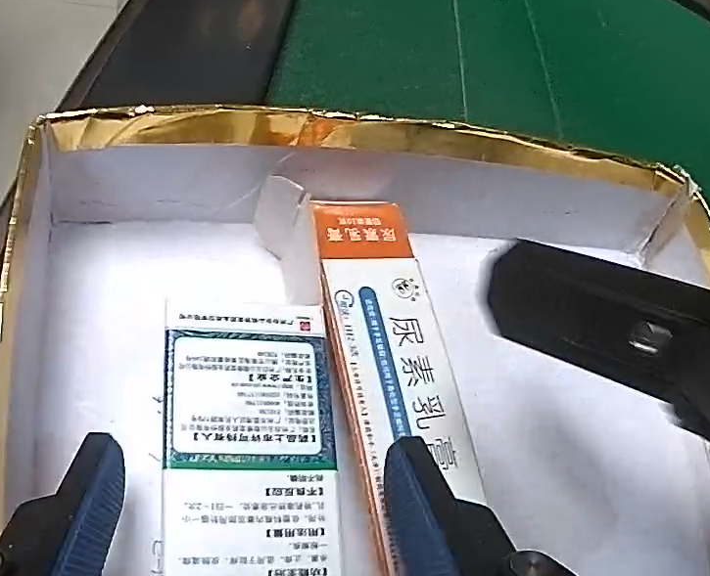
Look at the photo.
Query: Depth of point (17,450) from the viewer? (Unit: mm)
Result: That's 103 mm.
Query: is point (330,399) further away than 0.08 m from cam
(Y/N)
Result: Y
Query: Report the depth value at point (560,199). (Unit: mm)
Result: 190 mm.
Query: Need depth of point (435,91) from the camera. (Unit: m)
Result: 0.253 m from the camera.
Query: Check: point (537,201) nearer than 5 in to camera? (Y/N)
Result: N
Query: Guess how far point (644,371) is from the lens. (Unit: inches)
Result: I'd say 3.2 in.
